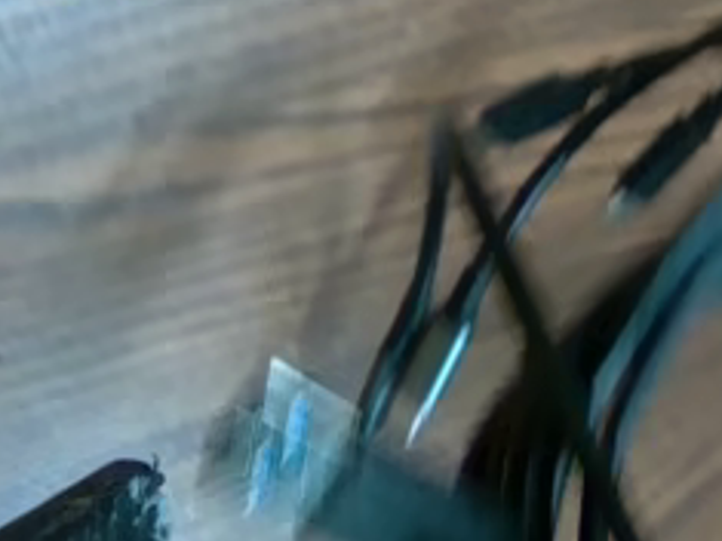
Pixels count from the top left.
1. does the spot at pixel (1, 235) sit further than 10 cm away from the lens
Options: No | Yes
Yes
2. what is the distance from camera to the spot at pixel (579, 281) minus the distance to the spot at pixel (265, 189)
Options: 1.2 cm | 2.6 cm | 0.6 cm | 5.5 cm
5.5 cm
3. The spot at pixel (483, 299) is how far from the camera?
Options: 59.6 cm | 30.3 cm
30.3 cm
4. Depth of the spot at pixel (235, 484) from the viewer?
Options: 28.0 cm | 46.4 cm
28.0 cm
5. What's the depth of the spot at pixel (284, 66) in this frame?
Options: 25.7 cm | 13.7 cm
25.7 cm
